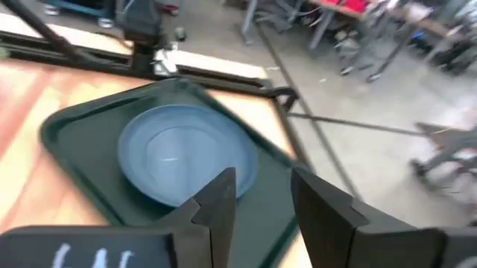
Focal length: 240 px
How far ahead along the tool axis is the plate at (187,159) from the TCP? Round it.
31 cm.
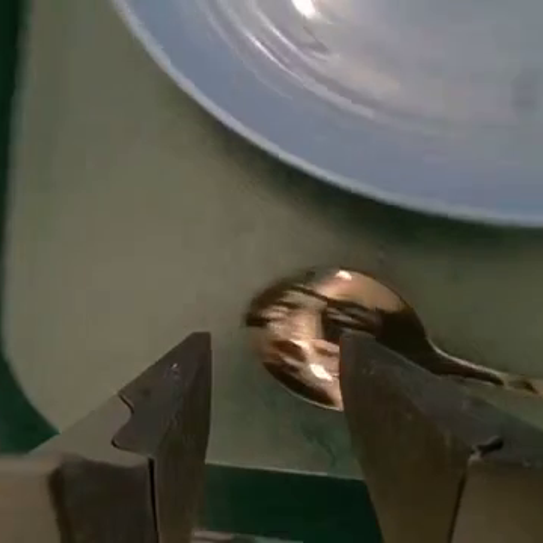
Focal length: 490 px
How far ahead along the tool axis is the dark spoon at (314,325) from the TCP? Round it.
4 cm.
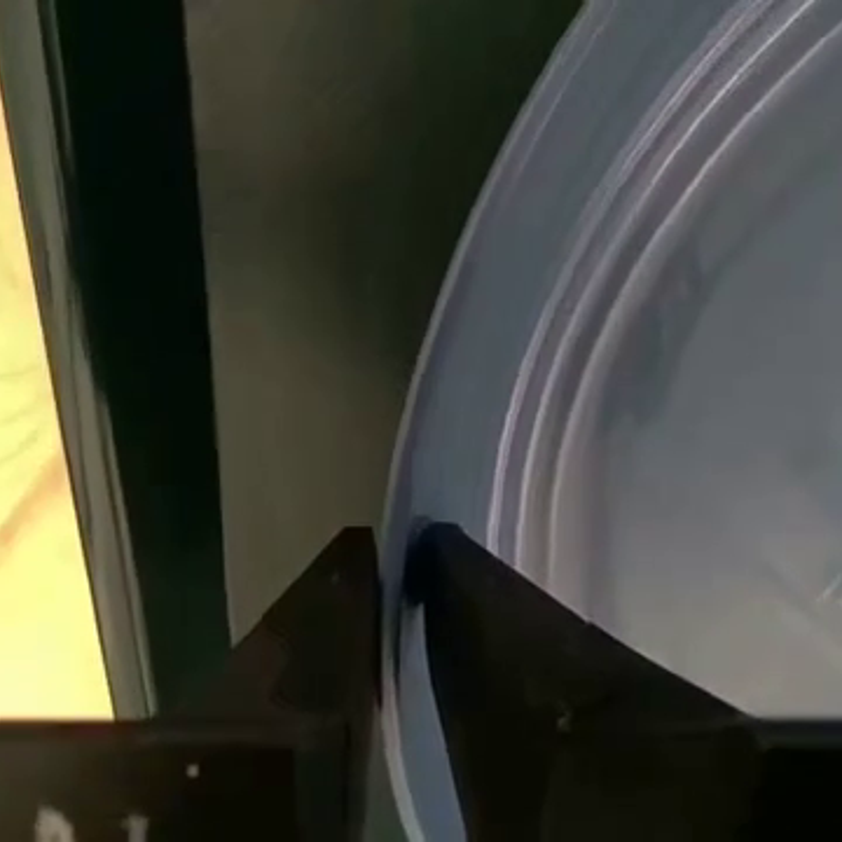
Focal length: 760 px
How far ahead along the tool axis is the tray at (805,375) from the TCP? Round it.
3 cm.
